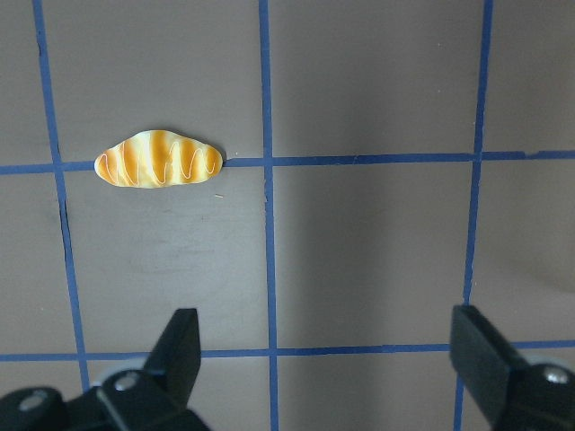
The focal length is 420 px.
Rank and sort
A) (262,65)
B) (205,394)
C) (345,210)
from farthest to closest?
1. (205,394)
2. (345,210)
3. (262,65)

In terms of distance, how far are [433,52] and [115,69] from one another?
0.343 metres

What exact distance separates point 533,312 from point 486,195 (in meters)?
0.164

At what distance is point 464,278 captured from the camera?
506 millimetres

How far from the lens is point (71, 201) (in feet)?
1.578

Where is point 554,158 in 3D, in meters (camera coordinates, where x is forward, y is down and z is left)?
(0.478, -0.063, -0.296)

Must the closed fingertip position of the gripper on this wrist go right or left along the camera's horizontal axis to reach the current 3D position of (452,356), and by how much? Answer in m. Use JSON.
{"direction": "right", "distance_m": 0.043}

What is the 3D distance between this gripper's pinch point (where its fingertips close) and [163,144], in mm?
337

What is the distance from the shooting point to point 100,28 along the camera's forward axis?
0.443 meters

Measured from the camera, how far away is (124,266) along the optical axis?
0.498 m

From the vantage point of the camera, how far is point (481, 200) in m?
0.487

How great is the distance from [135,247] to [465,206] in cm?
38.9

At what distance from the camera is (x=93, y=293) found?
0.505 meters

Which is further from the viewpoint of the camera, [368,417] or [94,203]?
[368,417]

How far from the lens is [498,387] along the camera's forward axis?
11.1 cm

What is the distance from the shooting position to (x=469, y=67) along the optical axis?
456 millimetres

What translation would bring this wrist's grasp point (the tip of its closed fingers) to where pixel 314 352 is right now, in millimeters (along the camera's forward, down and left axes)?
(365, 134, -13)

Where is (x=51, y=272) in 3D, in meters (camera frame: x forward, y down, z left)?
(0.498, 0.070, 0.289)

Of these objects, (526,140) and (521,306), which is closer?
(526,140)

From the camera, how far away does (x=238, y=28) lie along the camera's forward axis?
44.5cm

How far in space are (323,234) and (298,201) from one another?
0.049m

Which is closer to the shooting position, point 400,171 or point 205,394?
point 400,171

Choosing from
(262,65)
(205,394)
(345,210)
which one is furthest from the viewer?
(205,394)

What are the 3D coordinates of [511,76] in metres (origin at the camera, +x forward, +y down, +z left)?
(0.458, -0.150, -0.237)

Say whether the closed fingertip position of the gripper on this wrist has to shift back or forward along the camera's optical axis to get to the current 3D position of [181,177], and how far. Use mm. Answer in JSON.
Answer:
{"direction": "forward", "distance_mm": 288}

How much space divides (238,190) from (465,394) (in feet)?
1.277

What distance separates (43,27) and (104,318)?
334 mm
